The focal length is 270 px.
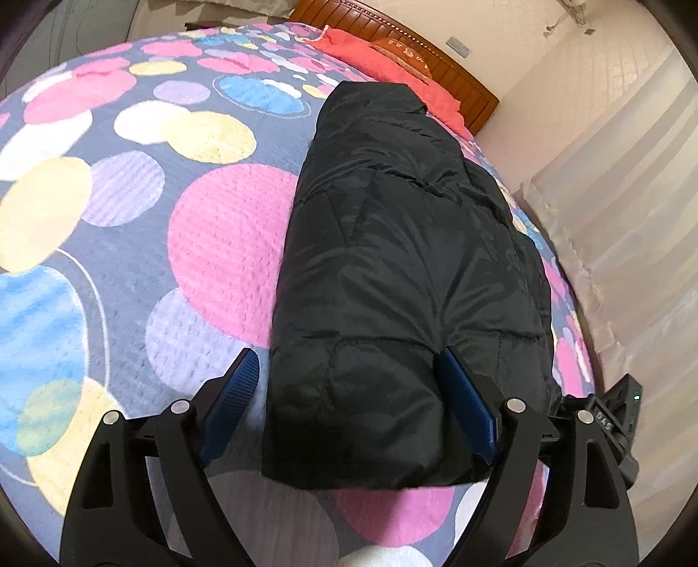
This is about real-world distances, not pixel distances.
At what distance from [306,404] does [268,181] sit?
187 mm

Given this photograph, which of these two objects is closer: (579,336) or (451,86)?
(579,336)

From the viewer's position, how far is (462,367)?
0.091m

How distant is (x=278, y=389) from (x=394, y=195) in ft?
0.343

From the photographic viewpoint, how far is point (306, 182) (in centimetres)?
15.5

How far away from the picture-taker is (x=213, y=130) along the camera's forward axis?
0.674 ft

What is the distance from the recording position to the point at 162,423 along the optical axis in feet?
0.184

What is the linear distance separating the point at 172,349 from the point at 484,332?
0.153 metres

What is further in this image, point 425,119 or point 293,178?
point 293,178

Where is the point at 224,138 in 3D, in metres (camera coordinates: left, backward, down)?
(0.119, -0.209, -0.137)

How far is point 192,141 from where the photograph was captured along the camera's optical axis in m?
0.183

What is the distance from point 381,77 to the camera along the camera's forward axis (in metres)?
0.945

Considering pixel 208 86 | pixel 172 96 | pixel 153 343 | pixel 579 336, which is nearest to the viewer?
pixel 153 343

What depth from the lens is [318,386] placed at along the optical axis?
8.7 cm

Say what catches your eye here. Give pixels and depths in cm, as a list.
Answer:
- spotted bedspread (131, 244): 11.7 cm

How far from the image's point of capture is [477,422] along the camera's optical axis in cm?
7.0

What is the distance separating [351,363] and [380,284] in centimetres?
3.2

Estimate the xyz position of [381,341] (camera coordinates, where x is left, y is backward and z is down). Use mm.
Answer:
(-11, -95, 21)
